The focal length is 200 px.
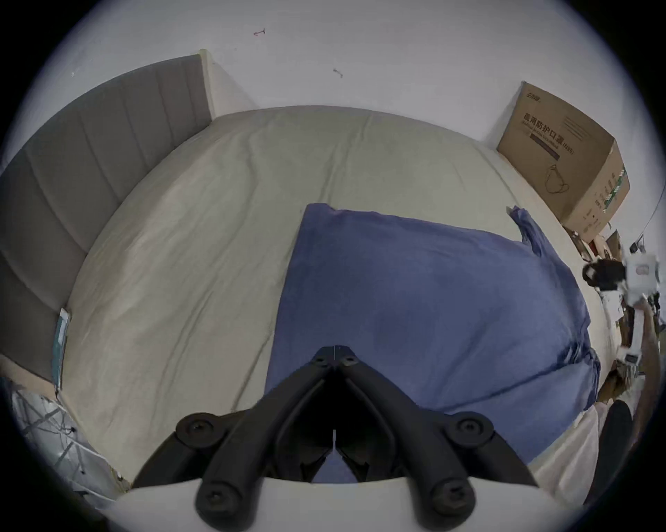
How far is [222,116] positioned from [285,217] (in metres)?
0.85

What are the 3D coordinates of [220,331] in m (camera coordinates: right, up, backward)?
(-0.113, -0.066, -0.172)

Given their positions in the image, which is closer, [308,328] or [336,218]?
[308,328]

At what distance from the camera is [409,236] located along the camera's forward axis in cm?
25.7

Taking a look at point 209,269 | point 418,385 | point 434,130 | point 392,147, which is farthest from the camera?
point 434,130

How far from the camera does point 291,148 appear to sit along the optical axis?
386 mm

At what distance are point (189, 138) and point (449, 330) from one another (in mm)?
898

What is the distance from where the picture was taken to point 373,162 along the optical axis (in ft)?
1.19

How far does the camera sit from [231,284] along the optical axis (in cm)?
20.1

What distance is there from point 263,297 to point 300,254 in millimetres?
66

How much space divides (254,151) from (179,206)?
21.4 centimetres

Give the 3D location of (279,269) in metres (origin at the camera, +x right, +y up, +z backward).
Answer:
(-0.060, -0.003, -0.215)

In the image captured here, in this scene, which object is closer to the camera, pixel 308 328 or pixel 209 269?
pixel 308 328

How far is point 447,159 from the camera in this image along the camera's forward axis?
17.22 inches

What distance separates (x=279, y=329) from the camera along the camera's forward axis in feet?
0.59

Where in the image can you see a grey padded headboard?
(89,161)

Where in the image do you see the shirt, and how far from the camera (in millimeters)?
[415,287], 214 millimeters

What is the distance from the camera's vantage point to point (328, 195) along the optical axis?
0.956 feet

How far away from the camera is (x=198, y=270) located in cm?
20.7
